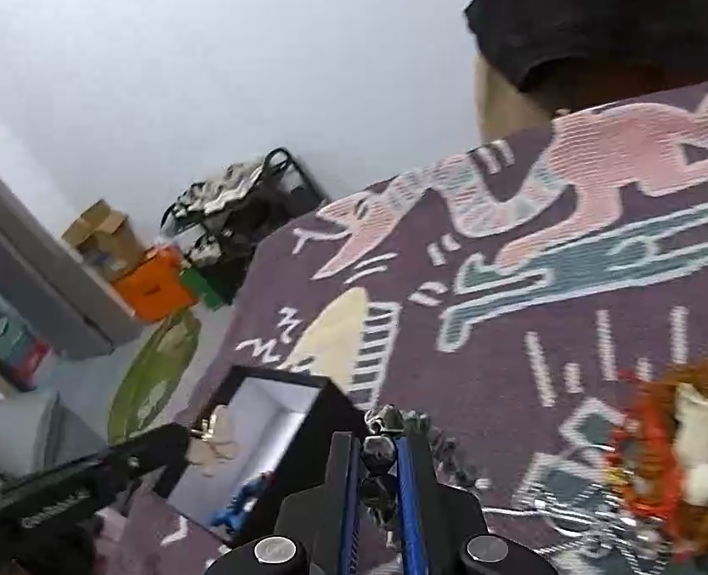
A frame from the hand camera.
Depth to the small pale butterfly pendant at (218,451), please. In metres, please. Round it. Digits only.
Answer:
0.27
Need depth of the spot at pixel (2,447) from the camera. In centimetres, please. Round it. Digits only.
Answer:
141
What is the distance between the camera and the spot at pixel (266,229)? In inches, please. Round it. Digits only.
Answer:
79
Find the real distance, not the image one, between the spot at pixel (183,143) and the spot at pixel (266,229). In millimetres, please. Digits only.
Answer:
540
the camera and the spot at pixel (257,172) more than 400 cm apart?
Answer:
nope
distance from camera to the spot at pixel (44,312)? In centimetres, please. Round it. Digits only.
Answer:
277
